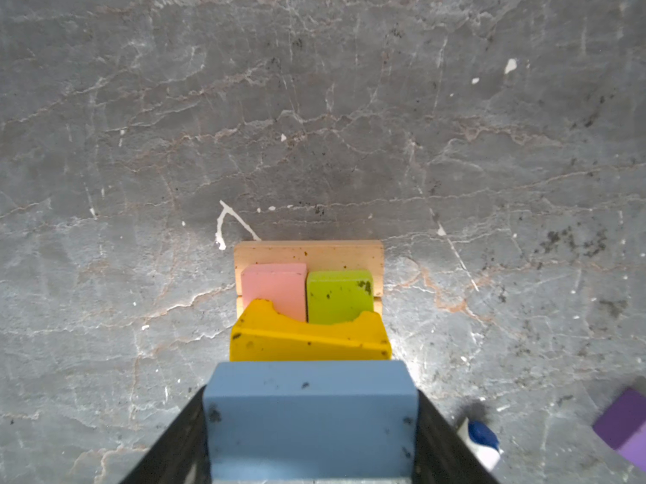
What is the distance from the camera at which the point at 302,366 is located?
0.300 feet

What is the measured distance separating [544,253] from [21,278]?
298 mm

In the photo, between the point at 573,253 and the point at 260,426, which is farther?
the point at 573,253

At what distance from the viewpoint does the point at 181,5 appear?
0.453ft

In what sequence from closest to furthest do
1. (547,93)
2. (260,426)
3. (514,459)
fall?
(260,426) < (547,93) < (514,459)

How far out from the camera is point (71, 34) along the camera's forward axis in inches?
5.64

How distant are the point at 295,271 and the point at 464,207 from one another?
0.298 ft

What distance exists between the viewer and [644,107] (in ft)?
0.445

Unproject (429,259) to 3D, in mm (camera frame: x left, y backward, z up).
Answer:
(-56, -153, -9)

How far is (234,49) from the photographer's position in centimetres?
14.0

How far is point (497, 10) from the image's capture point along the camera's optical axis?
13.2 cm

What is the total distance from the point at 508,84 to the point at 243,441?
174 mm

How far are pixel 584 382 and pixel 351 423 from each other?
0.157 meters

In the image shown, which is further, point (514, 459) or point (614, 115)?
point (514, 459)

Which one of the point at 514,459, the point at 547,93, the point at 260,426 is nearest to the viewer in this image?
the point at 260,426

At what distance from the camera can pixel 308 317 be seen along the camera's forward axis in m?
0.132

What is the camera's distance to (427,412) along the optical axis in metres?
0.083

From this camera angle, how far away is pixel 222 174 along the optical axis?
0.151 metres

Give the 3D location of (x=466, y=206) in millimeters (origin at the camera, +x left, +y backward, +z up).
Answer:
(-73, -147, 17)

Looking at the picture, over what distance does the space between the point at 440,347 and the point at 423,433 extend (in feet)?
0.291

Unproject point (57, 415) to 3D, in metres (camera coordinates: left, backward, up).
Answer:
(0.175, -0.184, -0.107)

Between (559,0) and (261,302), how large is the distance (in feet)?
0.602
